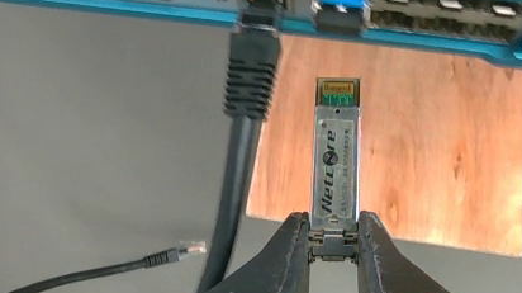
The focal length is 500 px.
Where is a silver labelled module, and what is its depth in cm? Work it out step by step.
Position in the image: (336, 175)
Edges: (333, 259), (337, 79)
Span in the image = sqrt((337 - 333)^2 + (259 - 79)^2) = 180 px
Actual span: about 5.3 cm
Depth = focal length * actual span / span in the image = 500 * 5.3 / 180 = 14.7 cm
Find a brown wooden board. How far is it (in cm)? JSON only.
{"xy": [445, 118], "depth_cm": 41.7}
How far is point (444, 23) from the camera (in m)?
0.144
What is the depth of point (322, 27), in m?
0.125
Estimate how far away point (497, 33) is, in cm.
14.6
